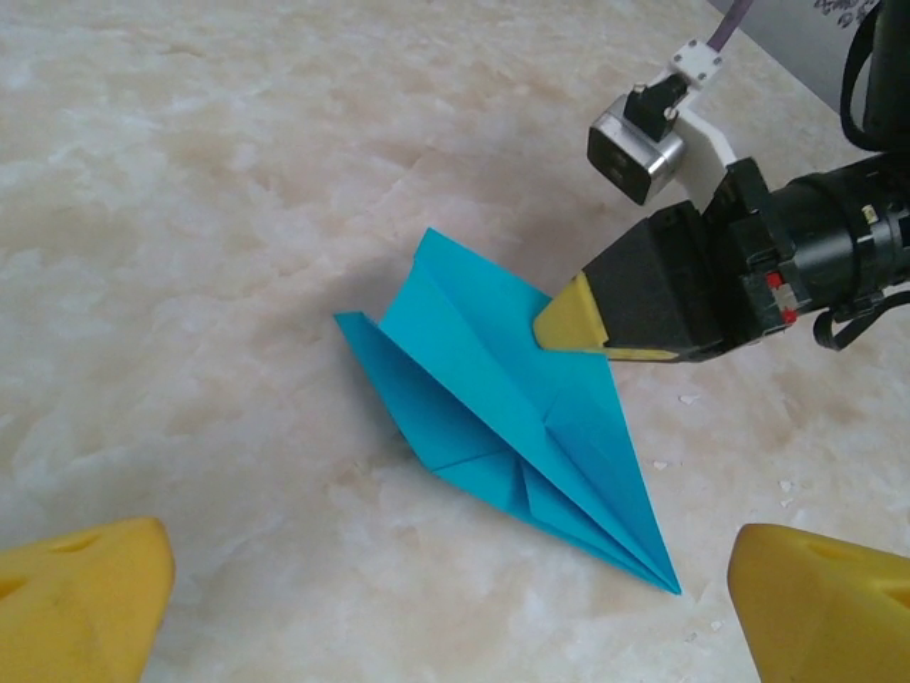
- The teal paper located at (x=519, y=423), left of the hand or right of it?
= right
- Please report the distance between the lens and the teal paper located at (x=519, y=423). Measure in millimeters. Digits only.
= 251
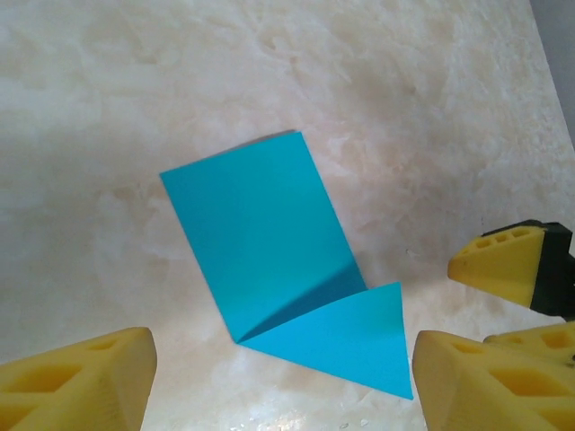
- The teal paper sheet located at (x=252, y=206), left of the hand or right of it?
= left
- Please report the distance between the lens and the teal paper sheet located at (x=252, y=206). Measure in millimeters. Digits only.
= 206
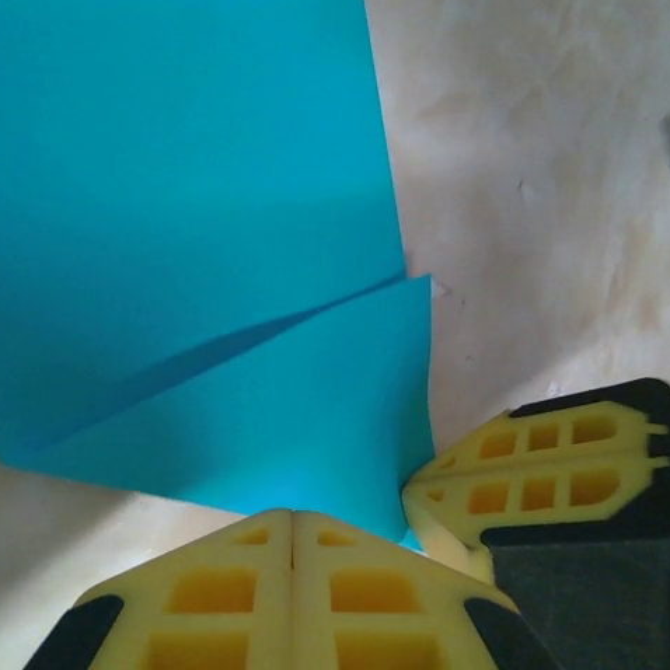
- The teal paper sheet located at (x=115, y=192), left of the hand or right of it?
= left
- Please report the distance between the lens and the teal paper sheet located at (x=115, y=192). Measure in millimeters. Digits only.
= 93
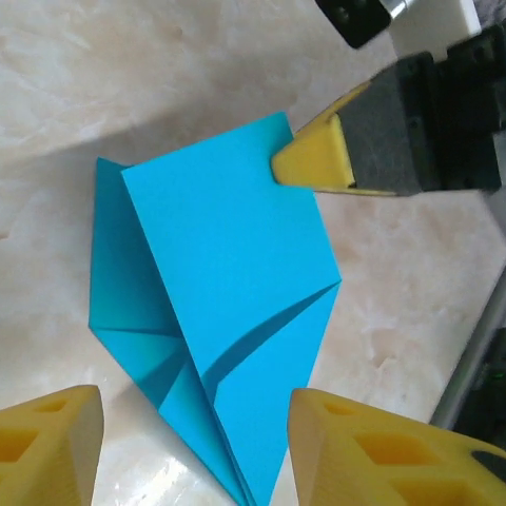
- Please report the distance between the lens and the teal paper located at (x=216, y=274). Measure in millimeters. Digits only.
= 193
